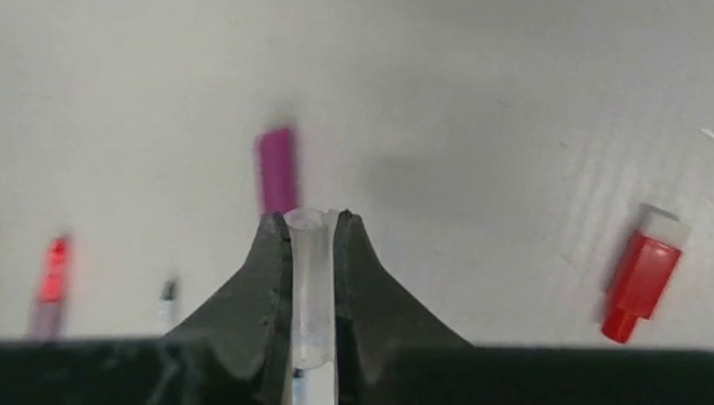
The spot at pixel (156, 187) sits twenty-four centimetres from the camera.
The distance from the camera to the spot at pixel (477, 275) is twenty-two centimetres.
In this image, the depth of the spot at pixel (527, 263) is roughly twenty-one centimetres.
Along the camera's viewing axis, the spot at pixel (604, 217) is twenty-one centimetres out.
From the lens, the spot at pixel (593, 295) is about twenty-one centimetres away.
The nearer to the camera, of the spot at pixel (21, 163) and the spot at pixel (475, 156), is the spot at pixel (475, 156).
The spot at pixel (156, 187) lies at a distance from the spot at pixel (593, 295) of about sixteen centimetres.
